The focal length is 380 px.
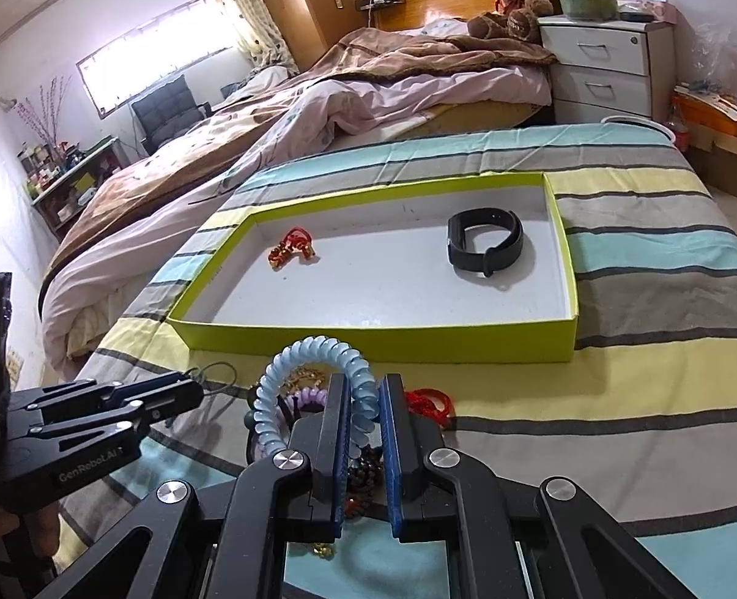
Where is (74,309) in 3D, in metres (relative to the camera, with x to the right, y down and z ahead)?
(-0.631, 0.025, 0.631)

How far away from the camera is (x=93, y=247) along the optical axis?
2.234 ft

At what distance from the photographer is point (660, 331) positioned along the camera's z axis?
0.532 ft

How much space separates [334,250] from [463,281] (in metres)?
0.120

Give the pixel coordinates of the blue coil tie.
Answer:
[303,370]

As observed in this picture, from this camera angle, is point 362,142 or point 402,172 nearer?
point 402,172

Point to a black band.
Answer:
[483,241]

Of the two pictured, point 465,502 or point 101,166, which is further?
point 101,166

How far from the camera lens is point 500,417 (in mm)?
168

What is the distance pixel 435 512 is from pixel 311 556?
0.112 meters

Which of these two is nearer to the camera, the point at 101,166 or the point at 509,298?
the point at 509,298

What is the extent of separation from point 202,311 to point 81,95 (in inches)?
115.00

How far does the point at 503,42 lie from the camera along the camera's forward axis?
102.9 centimetres

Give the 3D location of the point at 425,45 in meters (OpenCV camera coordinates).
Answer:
(0.218, -0.946, 1.165)

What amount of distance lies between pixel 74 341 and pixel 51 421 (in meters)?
0.692

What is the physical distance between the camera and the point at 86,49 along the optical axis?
1.707m

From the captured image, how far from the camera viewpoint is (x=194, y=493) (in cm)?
6.6

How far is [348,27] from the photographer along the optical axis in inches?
78.59

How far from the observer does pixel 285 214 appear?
348 millimetres

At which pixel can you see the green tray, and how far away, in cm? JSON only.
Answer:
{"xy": [381, 336], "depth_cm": 19.7}
